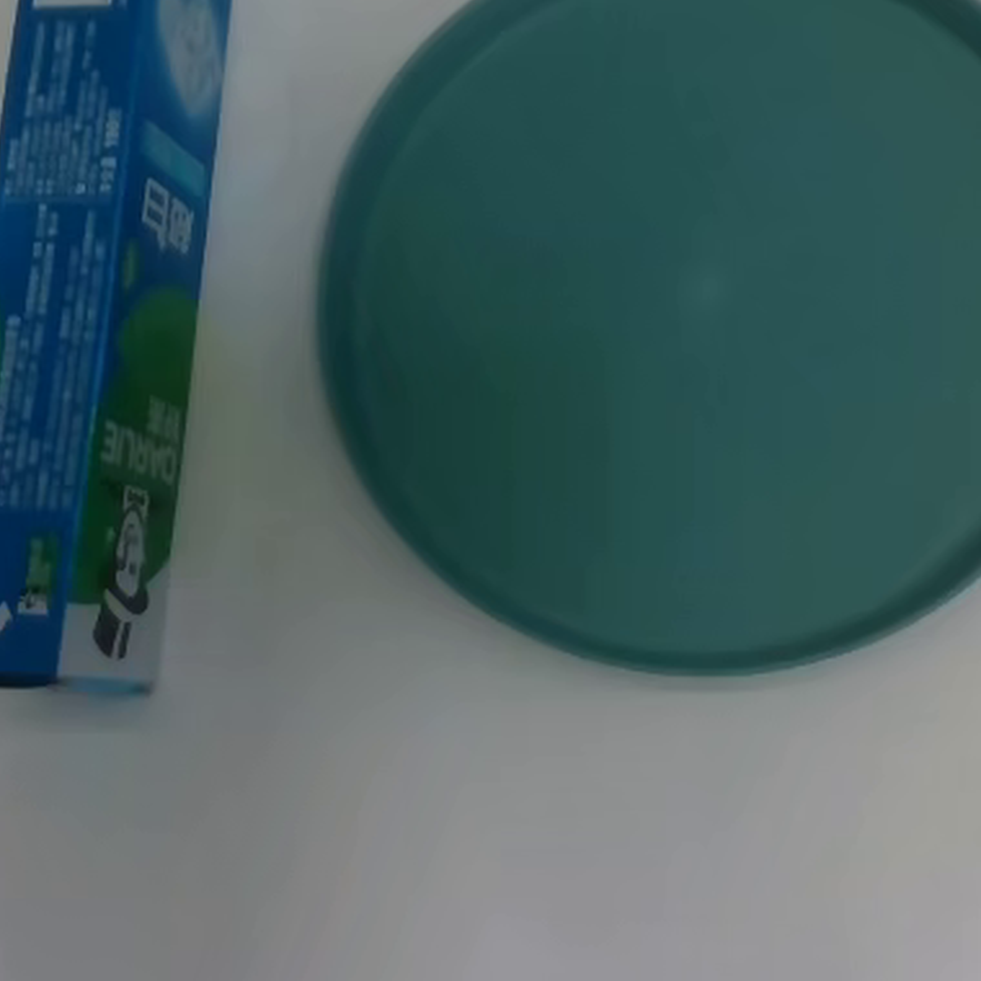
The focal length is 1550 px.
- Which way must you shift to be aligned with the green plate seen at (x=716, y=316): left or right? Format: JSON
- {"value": "right"}
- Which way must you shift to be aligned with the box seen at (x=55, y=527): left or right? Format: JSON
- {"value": "left"}
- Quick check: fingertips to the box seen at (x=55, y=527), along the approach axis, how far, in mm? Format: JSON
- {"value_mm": 280}
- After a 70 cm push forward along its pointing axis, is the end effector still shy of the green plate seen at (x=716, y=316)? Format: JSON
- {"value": false}
